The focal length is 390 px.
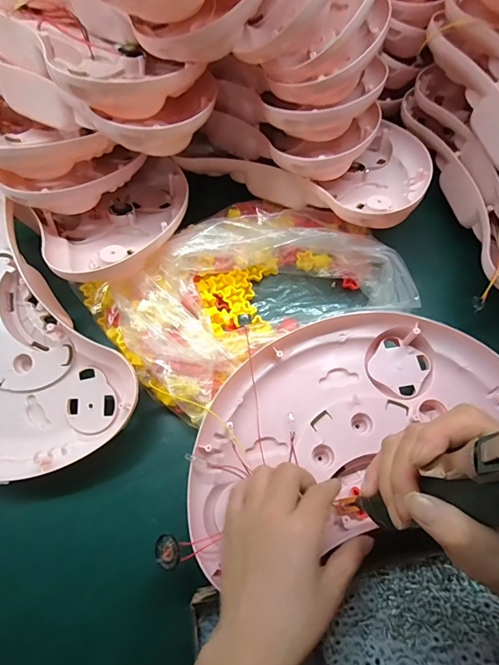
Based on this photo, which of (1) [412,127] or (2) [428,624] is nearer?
(2) [428,624]

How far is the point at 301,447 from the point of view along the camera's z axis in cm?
37.4

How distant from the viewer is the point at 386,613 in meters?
0.323

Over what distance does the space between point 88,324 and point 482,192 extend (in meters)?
0.498

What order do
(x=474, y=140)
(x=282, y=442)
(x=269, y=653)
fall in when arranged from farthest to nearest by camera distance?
1. (x=474, y=140)
2. (x=282, y=442)
3. (x=269, y=653)

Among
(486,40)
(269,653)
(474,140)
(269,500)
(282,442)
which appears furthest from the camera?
(474,140)

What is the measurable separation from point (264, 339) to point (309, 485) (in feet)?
0.503

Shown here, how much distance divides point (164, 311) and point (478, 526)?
0.313 m

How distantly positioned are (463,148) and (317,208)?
0.207 metres

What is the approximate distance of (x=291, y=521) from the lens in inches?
11.17

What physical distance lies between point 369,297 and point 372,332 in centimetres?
7.4

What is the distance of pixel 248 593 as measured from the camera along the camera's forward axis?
260 millimetres

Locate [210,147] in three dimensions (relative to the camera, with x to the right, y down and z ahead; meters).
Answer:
(-0.056, -0.265, 0.560)

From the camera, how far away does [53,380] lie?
0.408m

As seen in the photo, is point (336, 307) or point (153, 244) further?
point (336, 307)

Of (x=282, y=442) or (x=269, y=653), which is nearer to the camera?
(x=269, y=653)

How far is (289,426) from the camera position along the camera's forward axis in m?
0.383

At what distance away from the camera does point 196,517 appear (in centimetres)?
33.2

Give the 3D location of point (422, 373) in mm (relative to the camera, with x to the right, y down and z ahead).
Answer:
(180, 43, 408)

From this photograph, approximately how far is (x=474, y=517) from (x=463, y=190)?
428mm

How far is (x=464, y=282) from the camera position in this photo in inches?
22.37

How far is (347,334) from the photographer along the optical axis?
40.9 cm

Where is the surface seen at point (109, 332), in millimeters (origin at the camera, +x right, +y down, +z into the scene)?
(-159, 0, 443)
